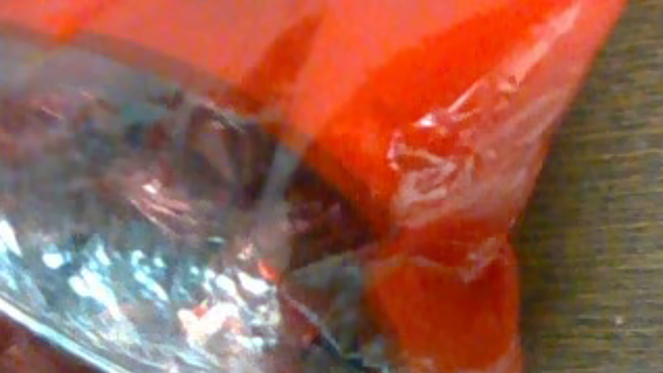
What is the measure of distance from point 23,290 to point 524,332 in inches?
2.75

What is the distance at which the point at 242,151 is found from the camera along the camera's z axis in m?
0.084

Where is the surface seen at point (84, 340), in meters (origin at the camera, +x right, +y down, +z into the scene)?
(-0.033, 0.021, 0.095)

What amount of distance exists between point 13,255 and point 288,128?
1.75 inches

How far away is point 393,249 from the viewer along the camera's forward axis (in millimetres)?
78

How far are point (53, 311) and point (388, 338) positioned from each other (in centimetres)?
4.9

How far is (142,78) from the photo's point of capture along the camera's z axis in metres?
0.090

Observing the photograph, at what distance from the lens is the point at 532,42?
0.076 m

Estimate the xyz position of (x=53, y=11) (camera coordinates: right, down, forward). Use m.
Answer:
(-0.037, -0.023, 0.099)

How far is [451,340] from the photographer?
78 mm

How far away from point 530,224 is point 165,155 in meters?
0.048

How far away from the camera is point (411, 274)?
0.078 m

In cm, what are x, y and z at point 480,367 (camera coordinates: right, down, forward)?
(1.8, 2.2, 8.0)

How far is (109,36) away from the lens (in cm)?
9.4

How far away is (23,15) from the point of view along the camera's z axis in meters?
0.100

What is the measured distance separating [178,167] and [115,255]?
0.049 ft

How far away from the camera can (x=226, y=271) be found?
0.277 feet
